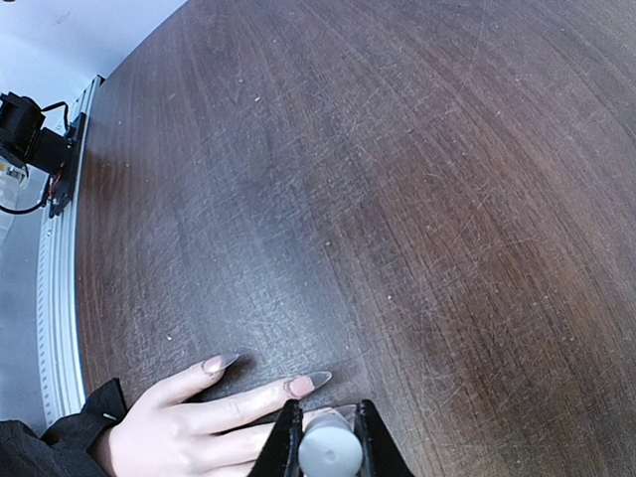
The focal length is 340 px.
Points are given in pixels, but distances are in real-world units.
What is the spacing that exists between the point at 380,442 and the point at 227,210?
19.3 cm

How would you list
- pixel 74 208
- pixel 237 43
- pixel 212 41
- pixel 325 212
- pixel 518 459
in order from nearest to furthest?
pixel 518 459
pixel 325 212
pixel 237 43
pixel 212 41
pixel 74 208

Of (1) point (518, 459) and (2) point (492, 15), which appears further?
(2) point (492, 15)

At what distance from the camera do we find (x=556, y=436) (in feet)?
0.354

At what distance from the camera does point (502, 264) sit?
144mm

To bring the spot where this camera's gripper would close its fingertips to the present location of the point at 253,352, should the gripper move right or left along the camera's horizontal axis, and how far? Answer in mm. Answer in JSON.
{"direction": "left", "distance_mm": 42}

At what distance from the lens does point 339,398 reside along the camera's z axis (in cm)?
15.8

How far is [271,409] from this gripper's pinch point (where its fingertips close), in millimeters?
75

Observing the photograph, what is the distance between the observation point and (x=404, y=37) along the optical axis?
211mm

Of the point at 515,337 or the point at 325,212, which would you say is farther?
the point at 325,212

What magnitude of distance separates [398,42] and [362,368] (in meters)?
0.215

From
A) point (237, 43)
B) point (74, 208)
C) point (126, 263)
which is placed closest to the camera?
point (126, 263)

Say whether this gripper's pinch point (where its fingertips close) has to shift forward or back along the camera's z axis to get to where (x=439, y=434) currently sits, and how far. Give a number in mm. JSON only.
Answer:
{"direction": "forward", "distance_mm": 40}

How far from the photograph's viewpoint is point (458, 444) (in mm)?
127

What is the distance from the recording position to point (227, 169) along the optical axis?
9.56 inches

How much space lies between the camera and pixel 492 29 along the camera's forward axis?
18.2cm

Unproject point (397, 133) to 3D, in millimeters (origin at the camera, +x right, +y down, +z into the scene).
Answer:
(44, -60, 189)

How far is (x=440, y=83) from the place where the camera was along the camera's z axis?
18.7 cm

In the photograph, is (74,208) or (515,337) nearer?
(515,337)

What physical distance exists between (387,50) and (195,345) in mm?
245

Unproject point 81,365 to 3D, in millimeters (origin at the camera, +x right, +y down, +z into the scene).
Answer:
(-246, 132, 266)

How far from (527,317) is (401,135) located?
121 millimetres

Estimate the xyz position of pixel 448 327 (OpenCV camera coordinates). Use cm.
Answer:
(5.9, 4.3, 14.7)

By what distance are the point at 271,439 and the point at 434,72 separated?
21.4cm

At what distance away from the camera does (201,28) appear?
0.358 metres

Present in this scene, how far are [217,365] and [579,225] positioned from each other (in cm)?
20.5

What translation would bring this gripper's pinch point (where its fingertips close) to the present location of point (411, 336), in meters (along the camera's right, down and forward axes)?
(0.041, -0.007, 0.061)
